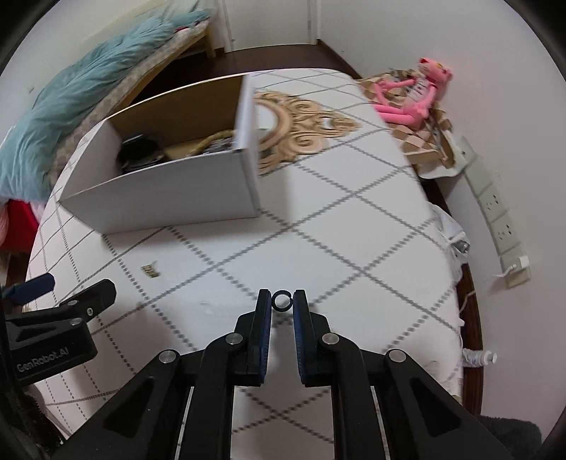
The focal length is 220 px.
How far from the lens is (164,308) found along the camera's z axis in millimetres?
145

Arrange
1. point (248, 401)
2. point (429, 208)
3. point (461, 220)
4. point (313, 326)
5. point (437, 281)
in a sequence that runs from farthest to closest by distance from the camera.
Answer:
point (461, 220), point (429, 208), point (437, 281), point (248, 401), point (313, 326)

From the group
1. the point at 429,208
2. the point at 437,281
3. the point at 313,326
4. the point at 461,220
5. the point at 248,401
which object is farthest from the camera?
the point at 461,220

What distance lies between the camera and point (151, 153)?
215 millimetres

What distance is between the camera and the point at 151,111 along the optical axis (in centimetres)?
17.5

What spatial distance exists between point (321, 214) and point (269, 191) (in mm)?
49

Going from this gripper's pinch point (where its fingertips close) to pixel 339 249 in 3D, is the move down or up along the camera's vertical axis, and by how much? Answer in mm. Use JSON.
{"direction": "up", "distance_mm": 30}

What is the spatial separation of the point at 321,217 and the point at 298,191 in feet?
0.104

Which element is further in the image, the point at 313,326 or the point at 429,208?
the point at 429,208

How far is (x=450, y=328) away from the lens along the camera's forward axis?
12.2cm

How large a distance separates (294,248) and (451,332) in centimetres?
14.5

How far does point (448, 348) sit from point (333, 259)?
0.396ft

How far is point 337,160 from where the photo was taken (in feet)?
0.642

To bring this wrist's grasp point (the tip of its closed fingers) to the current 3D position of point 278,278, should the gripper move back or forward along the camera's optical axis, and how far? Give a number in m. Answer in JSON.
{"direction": "forward", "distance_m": 0.022}

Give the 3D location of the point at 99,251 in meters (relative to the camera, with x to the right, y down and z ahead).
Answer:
(-0.189, 0.012, 0.170)

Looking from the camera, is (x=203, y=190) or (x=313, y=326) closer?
(x=313, y=326)

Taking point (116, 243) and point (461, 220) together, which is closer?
point (116, 243)

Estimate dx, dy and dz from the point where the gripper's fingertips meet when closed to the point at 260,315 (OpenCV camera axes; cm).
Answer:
(-1.0, -0.4, -3.8)

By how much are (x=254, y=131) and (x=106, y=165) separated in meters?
0.175

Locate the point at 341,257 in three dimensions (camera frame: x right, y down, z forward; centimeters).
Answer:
(4.4, 1.2, 15.5)

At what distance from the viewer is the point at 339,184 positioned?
0.601ft

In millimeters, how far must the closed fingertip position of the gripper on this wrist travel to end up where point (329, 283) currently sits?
38

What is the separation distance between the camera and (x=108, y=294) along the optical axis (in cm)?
11.5

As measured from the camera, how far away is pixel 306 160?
0.647 ft

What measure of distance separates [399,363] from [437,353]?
0.355ft

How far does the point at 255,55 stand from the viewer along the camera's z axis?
1.443 m

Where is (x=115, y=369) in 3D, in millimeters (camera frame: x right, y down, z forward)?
(-142, 111, 122)
